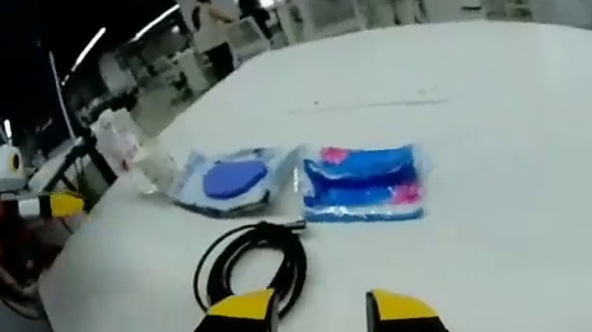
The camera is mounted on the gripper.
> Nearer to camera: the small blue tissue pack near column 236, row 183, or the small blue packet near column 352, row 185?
The small blue packet is closer.
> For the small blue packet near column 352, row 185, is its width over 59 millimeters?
yes
